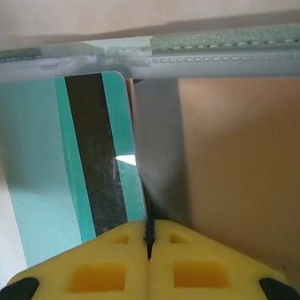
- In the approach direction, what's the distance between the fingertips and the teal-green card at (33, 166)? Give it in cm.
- I'd say 3.2 centimetres.
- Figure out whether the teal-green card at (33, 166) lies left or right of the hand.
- Left for the teal-green card at (33, 166).
